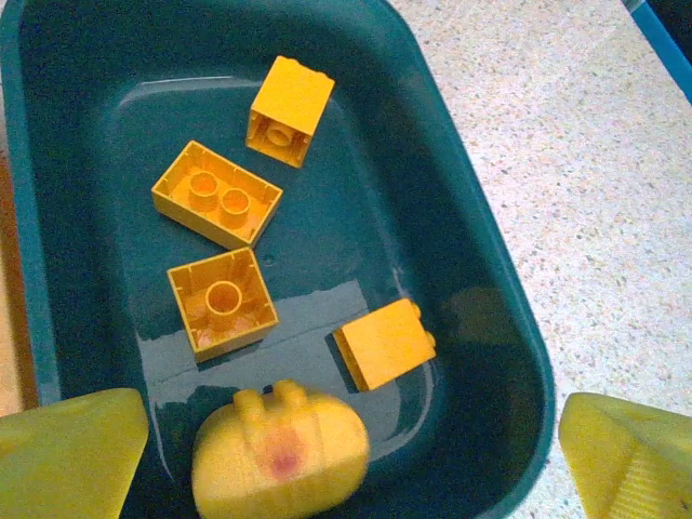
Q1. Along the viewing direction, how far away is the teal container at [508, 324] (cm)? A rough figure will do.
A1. 17

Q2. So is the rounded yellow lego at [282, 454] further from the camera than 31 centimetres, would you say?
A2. no

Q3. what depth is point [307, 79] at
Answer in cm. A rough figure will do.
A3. 21

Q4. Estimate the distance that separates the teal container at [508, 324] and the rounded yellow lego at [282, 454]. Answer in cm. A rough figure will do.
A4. 10

